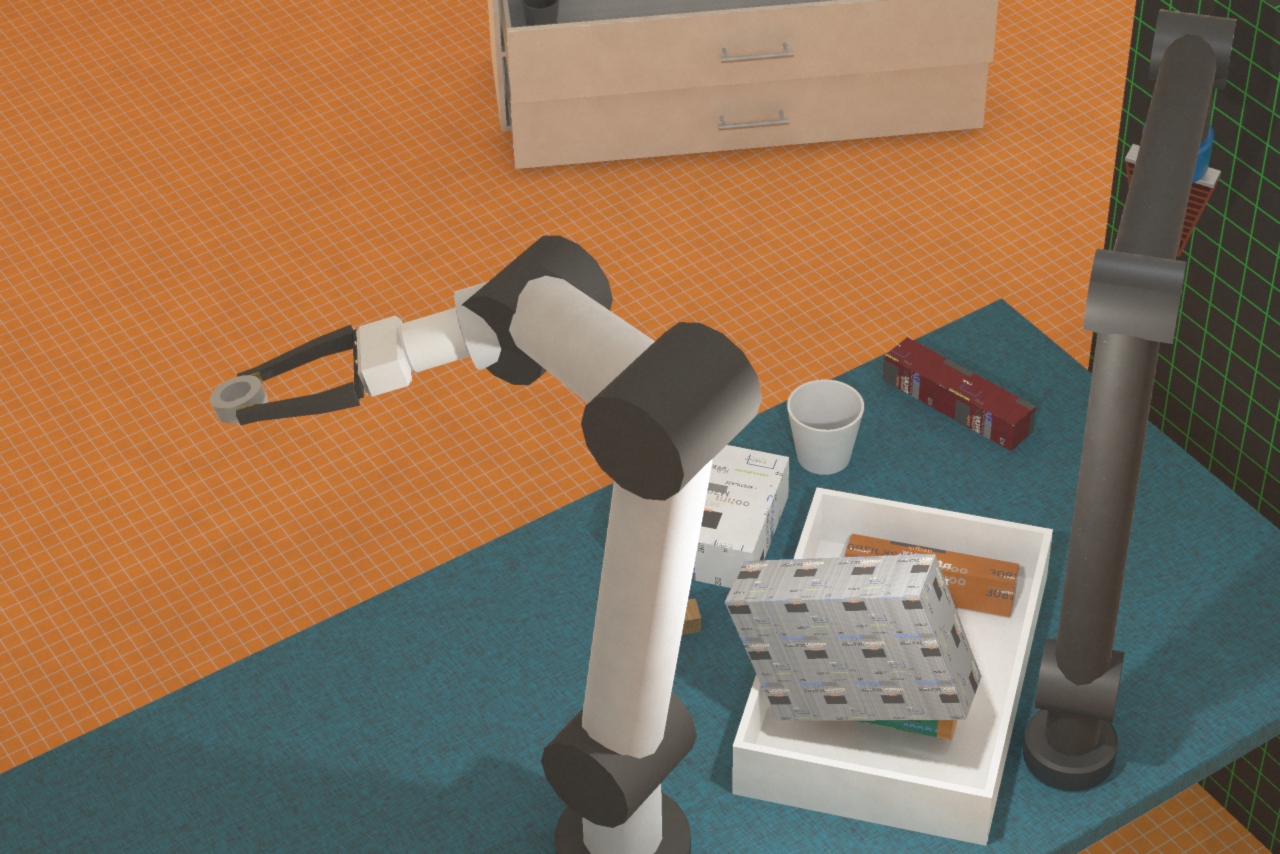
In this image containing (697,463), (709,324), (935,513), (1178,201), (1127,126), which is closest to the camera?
(697,463)

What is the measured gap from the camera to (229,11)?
198.70 inches

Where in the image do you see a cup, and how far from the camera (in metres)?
[824,424], 3.027 metres

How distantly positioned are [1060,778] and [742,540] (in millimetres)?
435

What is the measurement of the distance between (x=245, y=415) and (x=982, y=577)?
2.678 ft

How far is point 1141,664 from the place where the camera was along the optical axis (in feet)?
9.11

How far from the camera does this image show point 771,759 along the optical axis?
102.64 inches

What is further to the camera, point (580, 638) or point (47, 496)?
point (47, 496)

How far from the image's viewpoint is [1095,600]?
2.49 m

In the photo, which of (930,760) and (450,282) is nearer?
(930,760)

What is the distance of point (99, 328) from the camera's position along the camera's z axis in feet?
14.34

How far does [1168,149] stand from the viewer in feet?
8.00

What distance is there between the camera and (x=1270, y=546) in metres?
2.90

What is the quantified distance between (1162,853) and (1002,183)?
147.2cm

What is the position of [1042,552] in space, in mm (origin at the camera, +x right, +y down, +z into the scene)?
(430, 134, 2797)

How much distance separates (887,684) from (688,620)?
0.30 metres

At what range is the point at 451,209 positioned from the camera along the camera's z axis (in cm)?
458.5

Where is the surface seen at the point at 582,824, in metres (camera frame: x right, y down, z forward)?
(-0.057, 0.393, 2.592)
